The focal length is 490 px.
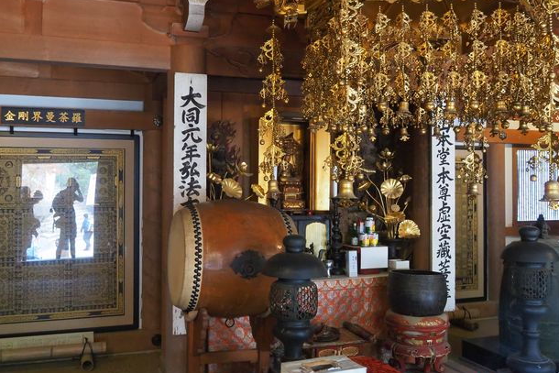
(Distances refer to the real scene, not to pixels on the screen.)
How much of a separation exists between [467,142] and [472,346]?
233cm

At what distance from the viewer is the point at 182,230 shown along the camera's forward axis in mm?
3077

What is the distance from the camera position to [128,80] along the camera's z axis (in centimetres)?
512

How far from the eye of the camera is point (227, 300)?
308 cm

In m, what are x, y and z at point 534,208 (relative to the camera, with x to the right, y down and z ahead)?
(3.60, 0.31, 7.12)

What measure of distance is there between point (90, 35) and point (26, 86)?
6.12 feet

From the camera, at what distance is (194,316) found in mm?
3108

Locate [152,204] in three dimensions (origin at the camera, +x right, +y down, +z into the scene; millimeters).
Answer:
(-1332, 191, 5141)

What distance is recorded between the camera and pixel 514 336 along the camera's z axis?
4.80m

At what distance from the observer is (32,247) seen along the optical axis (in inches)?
192

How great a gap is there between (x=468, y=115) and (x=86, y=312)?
407 cm

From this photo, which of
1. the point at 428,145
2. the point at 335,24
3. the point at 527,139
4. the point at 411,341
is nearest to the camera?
the point at 335,24

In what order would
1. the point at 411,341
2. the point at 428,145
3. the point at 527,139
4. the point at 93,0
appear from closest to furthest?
the point at 93,0 < the point at 411,341 < the point at 428,145 < the point at 527,139

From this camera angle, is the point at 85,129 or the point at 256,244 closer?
the point at 256,244

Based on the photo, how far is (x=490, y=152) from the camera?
6.38 meters

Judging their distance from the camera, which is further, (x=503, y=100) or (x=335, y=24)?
(x=503, y=100)

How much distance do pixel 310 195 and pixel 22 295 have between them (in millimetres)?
3015

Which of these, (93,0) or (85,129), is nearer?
(93,0)

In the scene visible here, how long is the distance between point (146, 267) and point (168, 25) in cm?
266

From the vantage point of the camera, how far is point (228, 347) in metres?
3.91

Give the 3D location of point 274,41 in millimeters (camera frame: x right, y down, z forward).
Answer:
(-35, -997, 3368)

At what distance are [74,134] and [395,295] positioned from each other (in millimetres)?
3491

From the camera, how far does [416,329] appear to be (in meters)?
3.98
